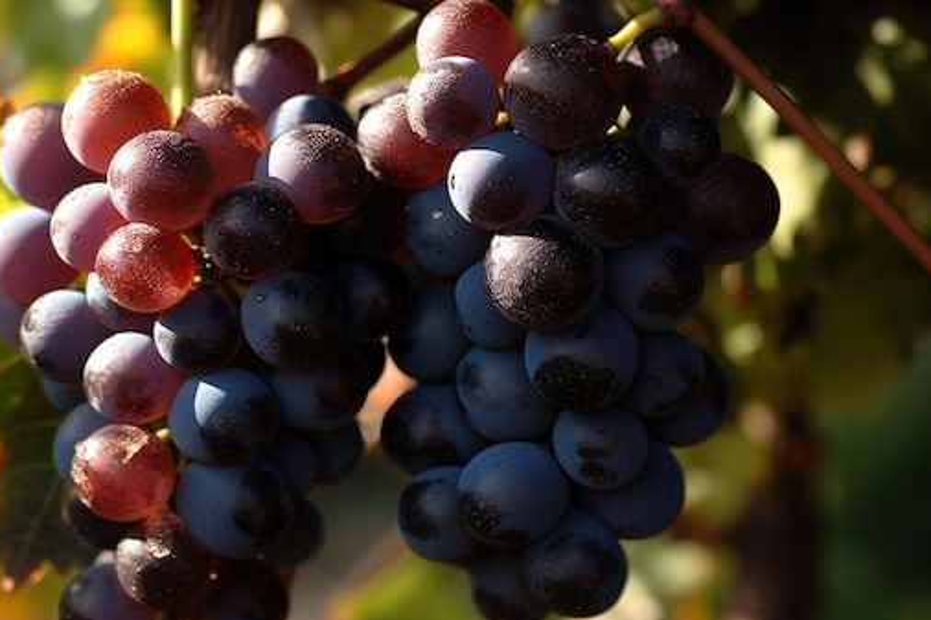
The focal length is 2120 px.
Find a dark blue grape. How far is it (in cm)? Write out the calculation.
Position in the image: (543, 275)
Opposite edges: (484, 260), (602, 287)
Apparent size = √((602 - 484)² + (287 - 260)²) = 121 px
Physical size ≈ 1.7 cm
Depth = focal length × physical size / apparent size = 2120 × 1.7 / 121 = 29.8 cm
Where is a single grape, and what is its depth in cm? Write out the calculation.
Position in the image: (563, 91)
Opposite edges: (508, 113), (619, 68)
Apparent size = √((619 - 508)² + (113 - 68)²) = 120 px
Physical size ≈ 1.7 cm
Depth = focal length × physical size / apparent size = 2120 × 1.7 / 120 = 30.0 cm
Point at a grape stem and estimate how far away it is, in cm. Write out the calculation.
Position in the image: (370, 59)
Opposite edges: (326, 92), (422, 19)
Apparent size = √((422 - 326)² + (92 - 19)²) = 121 px
Physical size ≈ 2.0 cm
Depth = focal length × physical size / apparent size = 2120 × 2.0 / 121 = 35.0 cm
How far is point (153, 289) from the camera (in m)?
0.307
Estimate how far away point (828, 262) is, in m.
0.429
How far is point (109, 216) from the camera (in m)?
0.318
